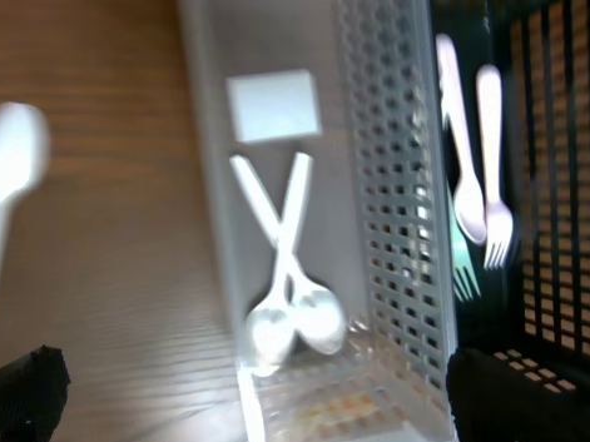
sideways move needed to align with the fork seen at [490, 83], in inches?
right 7.2

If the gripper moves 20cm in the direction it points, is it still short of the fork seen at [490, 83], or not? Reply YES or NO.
YES.

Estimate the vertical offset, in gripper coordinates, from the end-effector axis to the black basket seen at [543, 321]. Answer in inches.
down 5.2

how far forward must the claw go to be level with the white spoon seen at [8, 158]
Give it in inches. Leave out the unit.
7.3

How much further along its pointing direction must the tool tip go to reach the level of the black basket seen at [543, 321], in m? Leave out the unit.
0.177

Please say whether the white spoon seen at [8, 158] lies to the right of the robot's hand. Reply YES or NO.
NO.

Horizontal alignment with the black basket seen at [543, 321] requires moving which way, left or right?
right

